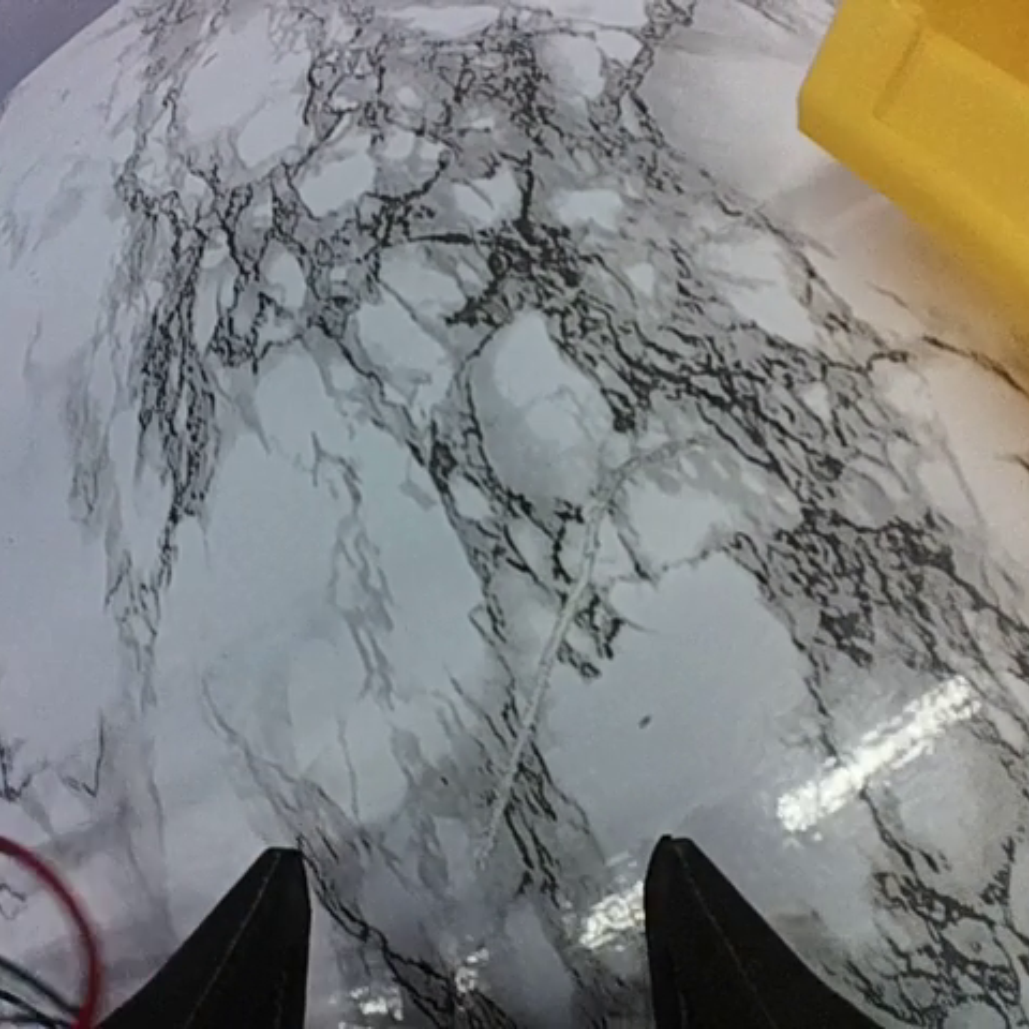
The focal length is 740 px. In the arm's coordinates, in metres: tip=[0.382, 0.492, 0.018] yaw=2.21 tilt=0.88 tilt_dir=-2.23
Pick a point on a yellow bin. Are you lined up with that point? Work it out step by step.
Yellow bin: pixel (1012, 118)
Spot straight below the gripper: (503, 875)
Gap right in the image ~ 0.090 m
Gap up in the image ~ 0.090 m
Image right, in the arm's axes = (cos(yaw), sin(yaw)) = (cos(2.21), sin(2.21)) = (-0.597, 0.803)
Image up, in the arm's axes = (-sin(yaw), cos(yaw)) = (-0.803, -0.597)
Move = gap right * image right + gap up * image up = 0.090 * (-0.597, 0.803) + 0.090 * (-0.803, -0.597) = (-0.126, 0.019) m
Target = tip + move = (0.382, 0.492) + (-0.126, 0.019) = (0.256, 0.511) m
Distance to move = sqrt((-0.126)**2 + 0.019**2) = 0.127 m
Lined up (within 0.02 m)? 0.127 >= 0.02, so no
